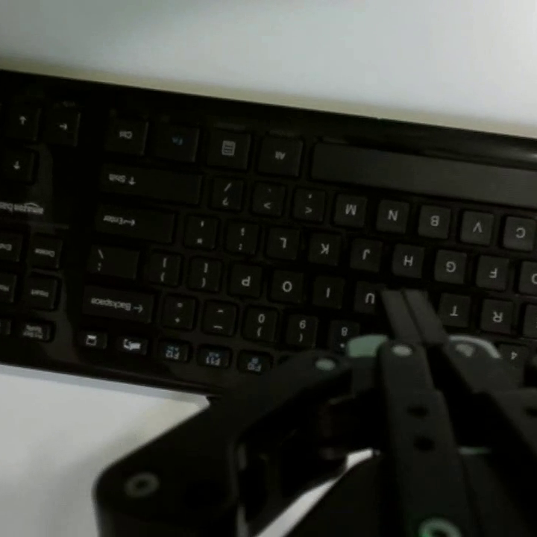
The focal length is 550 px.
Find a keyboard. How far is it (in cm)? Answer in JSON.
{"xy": [80, 228], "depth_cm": 25.3}
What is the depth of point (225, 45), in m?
0.261
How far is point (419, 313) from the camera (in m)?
0.149
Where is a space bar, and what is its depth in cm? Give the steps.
Position in the image: (428, 176)
Opposite edges: (434, 195), (439, 158)
Size in the image = √((439 − 434)² + (195 − 158)²) = 37 px
Physical size ≈ 1.7 cm
Depth = focal length × physical size ÷ size in the image = 550 × 1.7 ÷ 37 = 25.3 cm
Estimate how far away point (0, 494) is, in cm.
27.9
